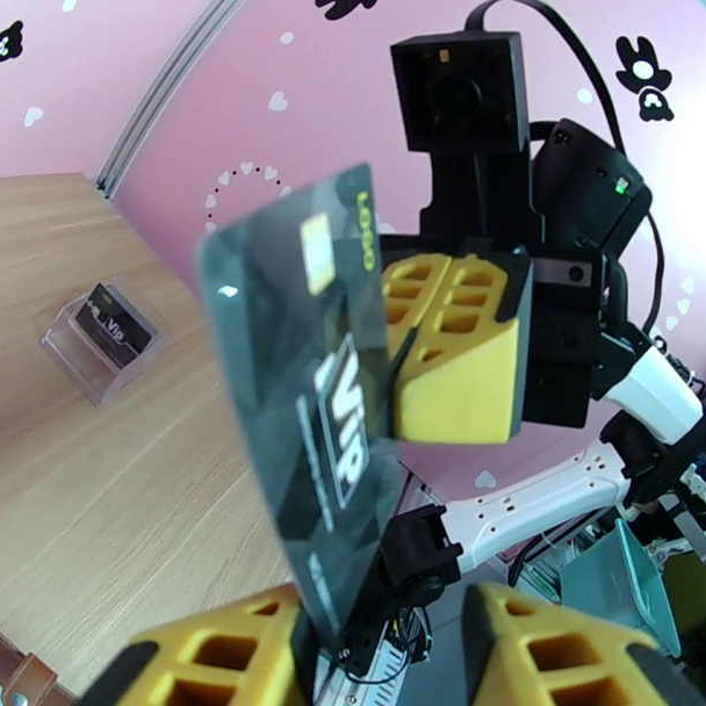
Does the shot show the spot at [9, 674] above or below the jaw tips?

below

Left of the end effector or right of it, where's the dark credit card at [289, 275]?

left

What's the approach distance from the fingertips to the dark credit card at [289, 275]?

0.7 cm

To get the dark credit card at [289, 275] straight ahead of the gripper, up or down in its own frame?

up

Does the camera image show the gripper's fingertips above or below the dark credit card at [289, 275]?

below

